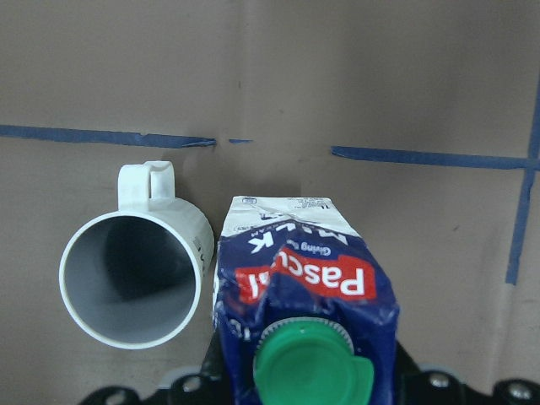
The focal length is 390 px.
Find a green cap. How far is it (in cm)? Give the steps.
Location: (306, 364)
Endpoints: (255, 362), (370, 362)
Apparent size = 370 - 255 = 115 px
Real size ≈ 3.6 cm
Depth = focal length × real size / apparent size = 390 × 3.6 / 115 = 12.2 cm
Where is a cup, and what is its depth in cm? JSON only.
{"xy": [133, 266], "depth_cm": 31.6}
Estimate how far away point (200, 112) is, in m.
0.30
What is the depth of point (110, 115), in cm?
30.2
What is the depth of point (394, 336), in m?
0.13
